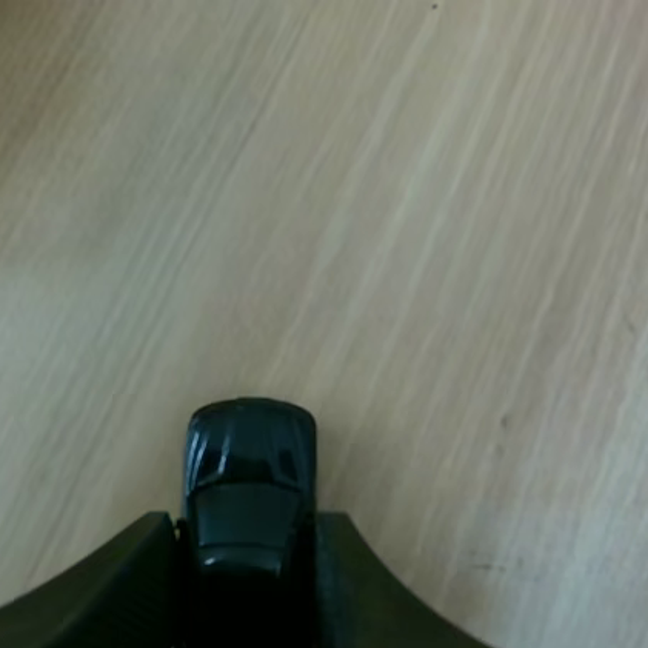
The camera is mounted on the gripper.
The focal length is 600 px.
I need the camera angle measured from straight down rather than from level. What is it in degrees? 14°
